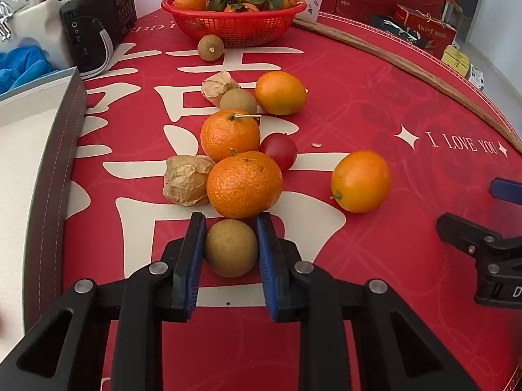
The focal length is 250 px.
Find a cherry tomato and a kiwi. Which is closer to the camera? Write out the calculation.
Cherry tomato: at (277, 146), depth ≈ 13.8 cm
Kiwi: at (236, 98), depth ≈ 16.2 cm
Depths: 13.8 < 16.2
Closer to the camera: cherry tomato
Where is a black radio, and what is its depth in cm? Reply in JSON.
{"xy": [97, 20], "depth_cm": 19.0}
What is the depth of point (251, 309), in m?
0.101
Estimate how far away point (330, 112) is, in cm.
18.7
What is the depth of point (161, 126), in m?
0.177
